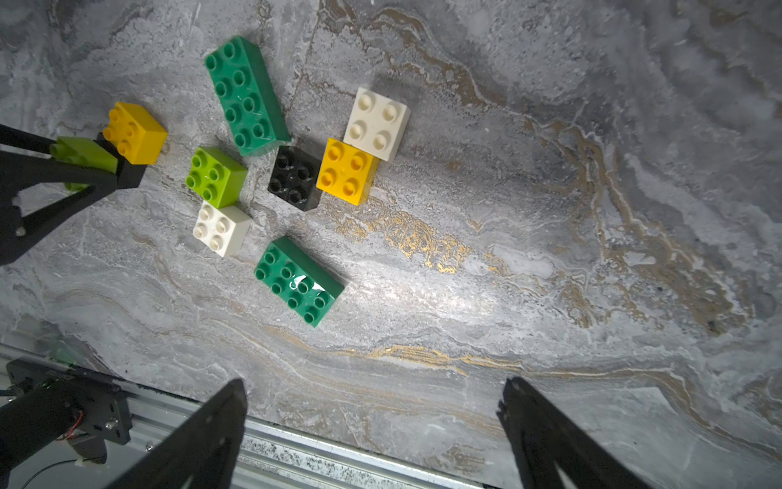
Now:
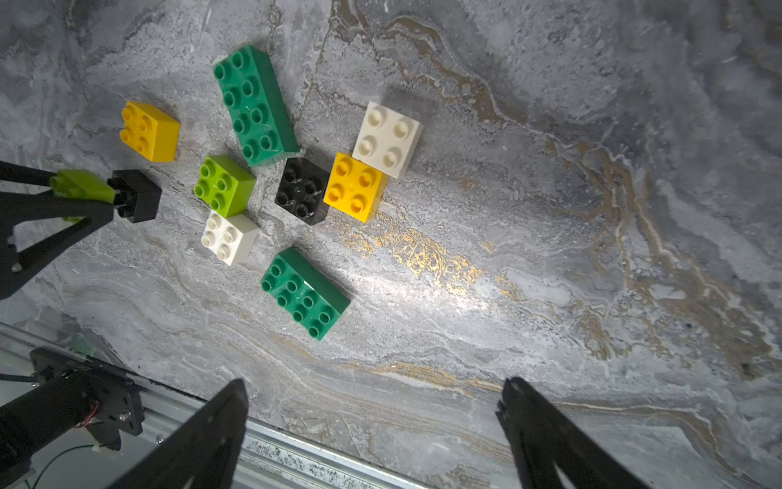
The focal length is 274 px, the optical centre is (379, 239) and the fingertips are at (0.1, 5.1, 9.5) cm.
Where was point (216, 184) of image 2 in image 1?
[208, 174]
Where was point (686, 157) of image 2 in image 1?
[649, 132]
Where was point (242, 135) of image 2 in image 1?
[234, 124]
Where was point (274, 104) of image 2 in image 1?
[266, 94]
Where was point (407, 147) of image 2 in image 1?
[396, 130]
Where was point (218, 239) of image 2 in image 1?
[210, 231]
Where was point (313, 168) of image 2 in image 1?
[305, 155]
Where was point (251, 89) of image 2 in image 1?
[242, 79]
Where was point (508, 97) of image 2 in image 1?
[489, 81]
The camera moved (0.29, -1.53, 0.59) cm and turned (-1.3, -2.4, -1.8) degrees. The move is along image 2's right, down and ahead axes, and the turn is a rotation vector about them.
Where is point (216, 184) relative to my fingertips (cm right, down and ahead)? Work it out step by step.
Match in image 1: (208, 174)
Lens distortion: small
Corrected for the turn = (208, 174) rotated by (1.3, 2.4, 1.8) degrees = (225, 164)
Shift in y = 164 - 184 = -20 px
Pixels from centre = 164 - 239 = -75 px
Depth = (focal length · move down - pixels from centre · move ahead) / shift = (274 · (-1.53) - (-75) · 0.59) / (-20) = (-419.22 - (-44.25)) / (-20) = -374.97 / (-20) = 18.7 cm
Right of the camera ≈ -11.1 cm
Down from the camera ≈ -3.5 cm
Offset = (right, down, depth) - fingertips = (-11.1, -3.5, 18.7) - (0.1, 5.1, 9.5) = (-11.2, -8.6, 9.2) cm
Would the fingertips close on that exact spot? no
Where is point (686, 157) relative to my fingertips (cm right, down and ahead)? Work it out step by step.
Match in image 1: (649, 132)
Lens distortion: small
Corrected for the turn = (649, 132) rotated by (1.3, 2.4, 1.8) degrees = (679, 129)
Shift in y = 129 - 157 = -28 px
Pixels from centre = 129 - 239 = -110 px
Depth = (focal length · move down - pixels from centre · move ahead) / shift = (274 · (-1.53) - (-110) · 0.59) / (-28) = (-419.22 - (-64.9)) / (-28) = -354.32 / (-28) = 12.7 cm
Right of the camera ≈ 14.3 cm
Down from the camera ≈ -3.5 cm
Offset = (right, down, depth) - fingertips = (14.3, -3.5, 12.7) - (0.1, 5.1, 9.5) = (14.2, -8.6, 3.2) cm
Would the fingertips close on that exact spot? no
